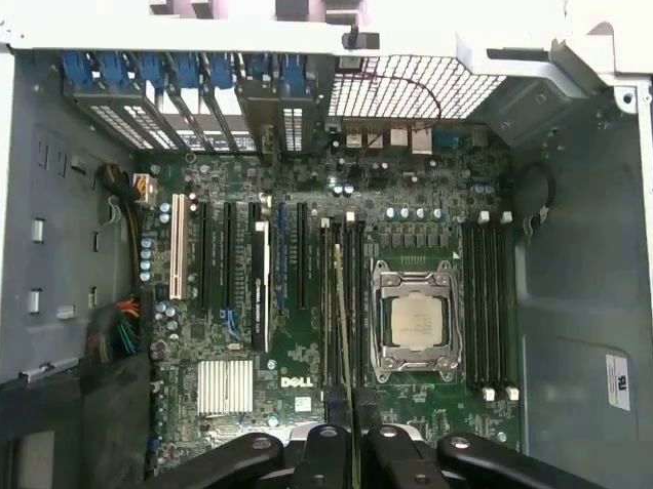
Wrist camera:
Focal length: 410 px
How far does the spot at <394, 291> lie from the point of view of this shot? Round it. 34 centimeters
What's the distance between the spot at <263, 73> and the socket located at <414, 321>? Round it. 22 centimeters
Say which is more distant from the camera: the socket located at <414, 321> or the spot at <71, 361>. The socket located at <414, 321>
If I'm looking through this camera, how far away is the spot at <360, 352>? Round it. 34 centimeters
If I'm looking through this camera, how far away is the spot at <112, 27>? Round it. 20 centimeters
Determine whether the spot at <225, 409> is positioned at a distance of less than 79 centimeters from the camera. Yes
